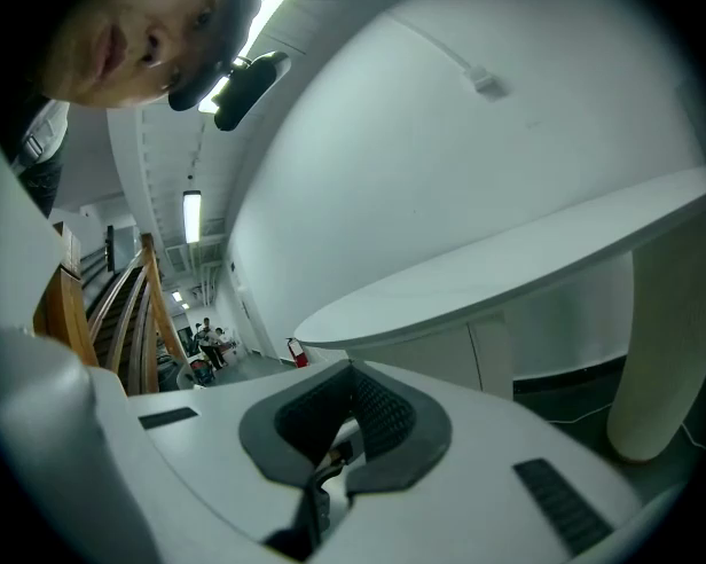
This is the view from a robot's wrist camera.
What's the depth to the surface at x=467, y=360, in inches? The camera is 9.8 inches from the surface at x=467, y=360.
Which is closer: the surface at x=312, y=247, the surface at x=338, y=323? The surface at x=338, y=323, it seems.
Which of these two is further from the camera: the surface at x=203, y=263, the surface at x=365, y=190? Looks like the surface at x=203, y=263.
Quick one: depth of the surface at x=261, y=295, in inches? 81.5 inches, roughly.
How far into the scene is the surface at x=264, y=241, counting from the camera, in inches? 64.8 inches, roughly.
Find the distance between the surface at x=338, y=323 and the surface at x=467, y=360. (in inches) About 9.1 inches apart.
